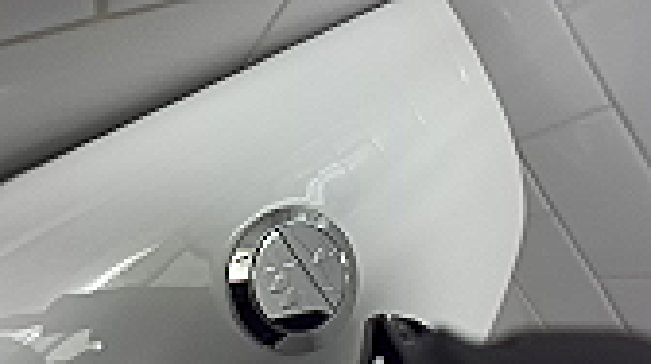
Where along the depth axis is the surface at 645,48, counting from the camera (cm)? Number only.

22.8

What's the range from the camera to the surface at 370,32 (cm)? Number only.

21.0

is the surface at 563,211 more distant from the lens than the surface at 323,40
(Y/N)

Y

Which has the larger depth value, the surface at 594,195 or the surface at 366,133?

surface at 594,195

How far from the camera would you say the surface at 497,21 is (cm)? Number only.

28.0

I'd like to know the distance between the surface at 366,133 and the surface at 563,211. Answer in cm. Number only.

23.5

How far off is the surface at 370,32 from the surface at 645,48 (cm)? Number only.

18.7

